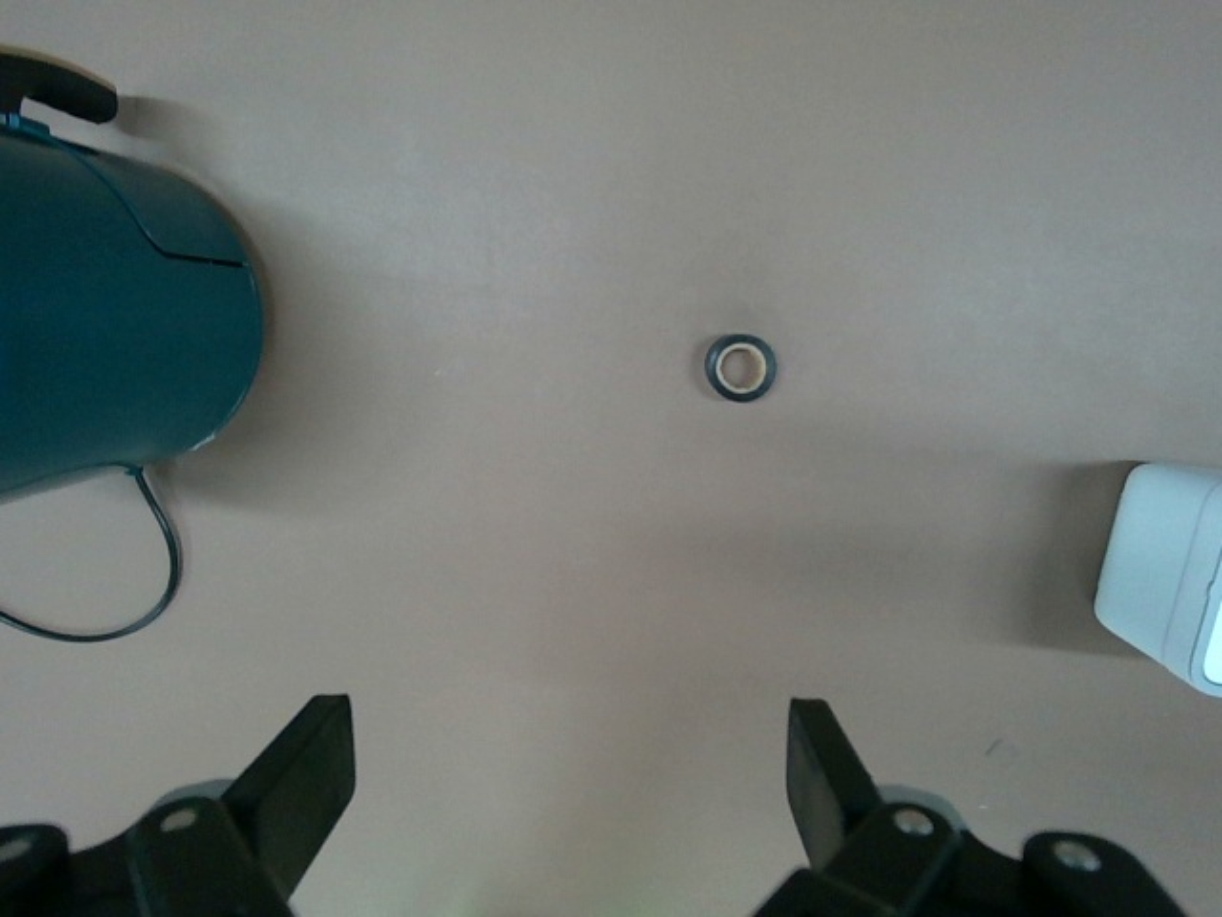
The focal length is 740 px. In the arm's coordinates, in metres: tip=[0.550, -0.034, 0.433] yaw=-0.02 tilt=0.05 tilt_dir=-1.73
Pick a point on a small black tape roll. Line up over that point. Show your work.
Small black tape roll: at (739, 390)
Spot straight below the gripper: (608, 469)
Gap right in the picture ≈ 0.104 m
Gap up in the picture ≈ 0.062 m
Picture right, in the arm's axes = (cos(yaw), sin(yaw)) = (cos(-0.02), sin(-0.02)) = (1.000, -0.020)
Picture up, in the arm's axes = (-sin(yaw), cos(yaw)) = (0.020, 1.000)
Move = gap right × picture right + gap up × picture up = 0.104 × (1.000, -0.020) + 0.062 × (0.020, 1.000) = (0.105, 0.060) m
Target = tip + move = (0.550, -0.034) + (0.105, 0.060) = (0.655, 0.026) m
Distance to move = √(0.105² + 0.060²) = 0.121 m
Already lined up (within 0.02 m)? 0.121 ≥ 0.02, so no
